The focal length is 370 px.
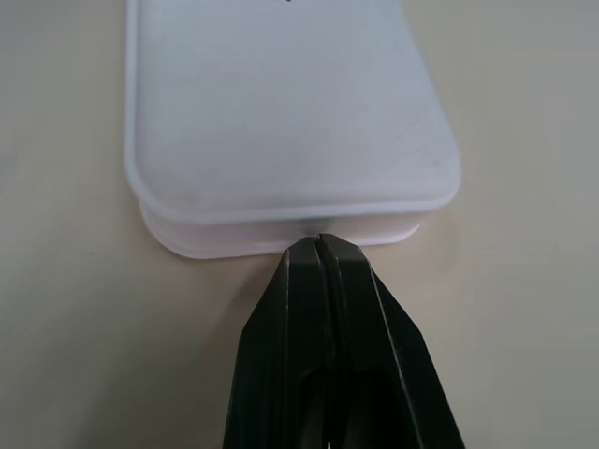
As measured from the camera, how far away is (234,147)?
9.1cm

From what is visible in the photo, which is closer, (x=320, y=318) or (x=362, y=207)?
(x=320, y=318)

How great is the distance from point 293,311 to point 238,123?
0.174 ft

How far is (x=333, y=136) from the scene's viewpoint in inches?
3.86

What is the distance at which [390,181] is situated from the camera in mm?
95

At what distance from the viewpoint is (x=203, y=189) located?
8.7 centimetres

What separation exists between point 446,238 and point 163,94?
0.306ft

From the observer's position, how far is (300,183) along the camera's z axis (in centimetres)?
8.9

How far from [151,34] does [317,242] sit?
0.255ft

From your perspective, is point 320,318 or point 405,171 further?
point 405,171

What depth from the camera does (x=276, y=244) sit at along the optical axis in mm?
94

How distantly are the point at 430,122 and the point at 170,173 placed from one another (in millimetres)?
77

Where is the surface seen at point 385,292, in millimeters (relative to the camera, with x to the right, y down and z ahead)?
(16, 12, 67)

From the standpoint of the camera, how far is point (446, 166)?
0.106 m

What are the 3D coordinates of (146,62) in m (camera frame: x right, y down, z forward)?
(-0.041, -0.044, 0.100)

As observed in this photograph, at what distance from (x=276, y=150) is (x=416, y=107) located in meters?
0.050

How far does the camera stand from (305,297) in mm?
66

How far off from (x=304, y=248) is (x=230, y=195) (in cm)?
2.2

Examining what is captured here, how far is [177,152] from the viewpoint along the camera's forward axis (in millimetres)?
91

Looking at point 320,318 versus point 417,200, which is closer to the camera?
point 320,318

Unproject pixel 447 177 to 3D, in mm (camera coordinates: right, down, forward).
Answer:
(43, -13, 103)
